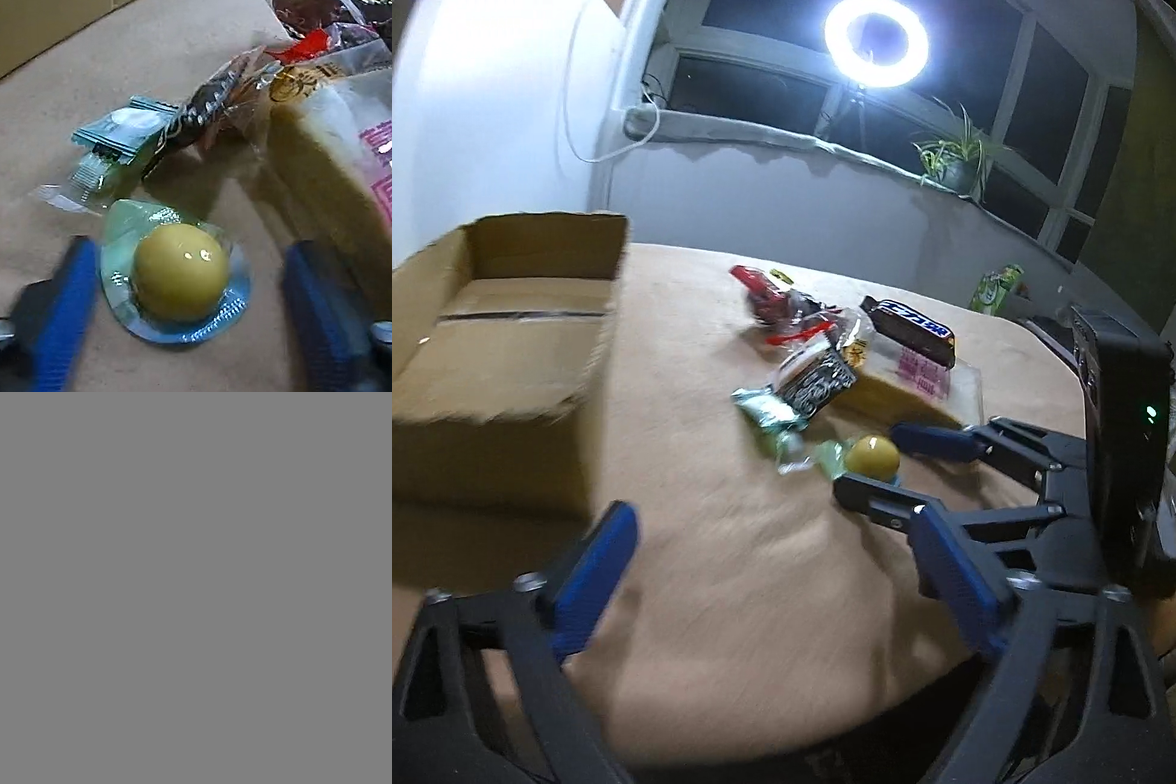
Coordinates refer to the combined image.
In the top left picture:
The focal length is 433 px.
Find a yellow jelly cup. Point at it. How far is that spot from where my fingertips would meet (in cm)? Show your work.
Where the fingertips would meet: at (189, 259), depth ≈ 12.9 cm
Yellow jelly cup: at (180, 267), depth ≈ 10.6 cm
Forward = object depth − fingertip depth = 10.6 − 12.9 = -2.3 cm
Right of the fingertips ≈ -0.2 cm
Down from the fingertips ≈ -0.4 cm
Distance = √(forward² + right² + down²) = √((-2.3)² + (-0.2)² + (-0.4)²) = 2.3 cm
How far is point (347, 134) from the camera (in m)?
0.110
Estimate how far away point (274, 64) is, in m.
0.137
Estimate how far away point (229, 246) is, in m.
0.129
